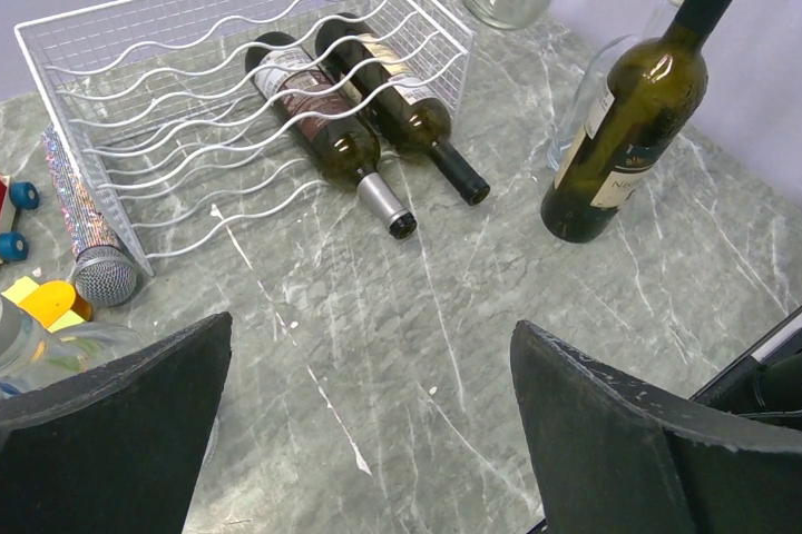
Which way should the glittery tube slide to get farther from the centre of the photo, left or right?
left

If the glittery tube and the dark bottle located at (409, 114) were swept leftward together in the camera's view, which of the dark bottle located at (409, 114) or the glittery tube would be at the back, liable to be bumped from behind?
the dark bottle

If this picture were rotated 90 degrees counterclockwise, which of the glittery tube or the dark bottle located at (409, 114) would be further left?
the dark bottle

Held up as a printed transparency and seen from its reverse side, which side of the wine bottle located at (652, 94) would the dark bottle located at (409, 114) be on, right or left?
right

